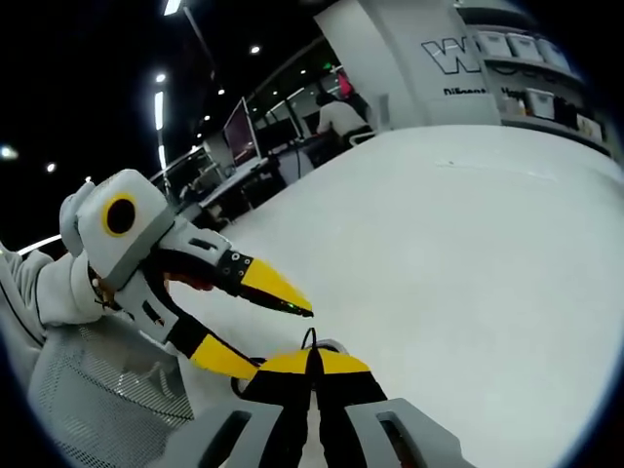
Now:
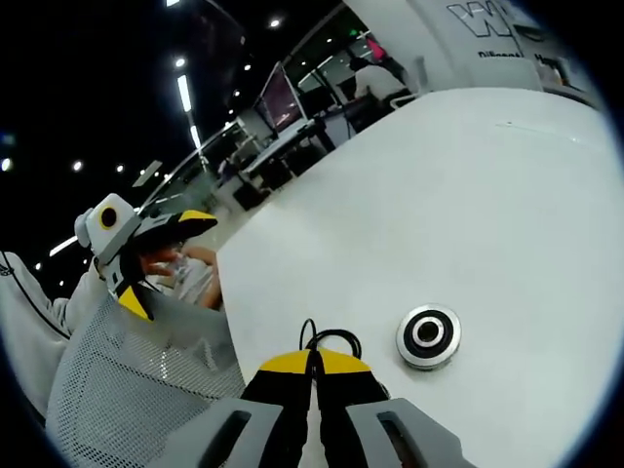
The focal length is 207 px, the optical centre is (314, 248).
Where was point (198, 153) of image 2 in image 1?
[163, 174]
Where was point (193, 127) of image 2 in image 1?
[161, 147]
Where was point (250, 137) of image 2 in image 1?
[213, 164]
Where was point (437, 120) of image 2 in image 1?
[381, 162]
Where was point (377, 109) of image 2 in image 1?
[337, 145]
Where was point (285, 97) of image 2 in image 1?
[244, 133]
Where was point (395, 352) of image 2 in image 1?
hidden
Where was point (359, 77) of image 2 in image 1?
[323, 112]
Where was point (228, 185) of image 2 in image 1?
[188, 211]
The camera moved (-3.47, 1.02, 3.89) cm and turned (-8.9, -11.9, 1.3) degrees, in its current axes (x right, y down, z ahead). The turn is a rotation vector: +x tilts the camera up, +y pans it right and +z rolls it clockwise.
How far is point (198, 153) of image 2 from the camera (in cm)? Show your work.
In image 1: (163, 174)
Lens distortion: too large to triangulate
Depth ~ 410.1 cm
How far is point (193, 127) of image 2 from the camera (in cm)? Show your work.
In image 1: (161, 147)
Lens distortion: too large to triangulate
Depth ~ 325.5 cm
